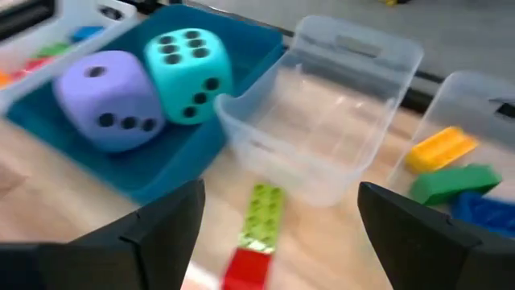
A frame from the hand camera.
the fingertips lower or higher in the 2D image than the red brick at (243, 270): higher
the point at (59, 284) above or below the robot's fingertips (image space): below
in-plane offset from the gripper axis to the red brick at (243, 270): left 2.3 centimeters; down 11.8 centimeters
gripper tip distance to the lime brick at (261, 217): 14.6 centimeters
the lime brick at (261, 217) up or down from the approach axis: down
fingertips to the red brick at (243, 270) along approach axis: 7.3 centimeters
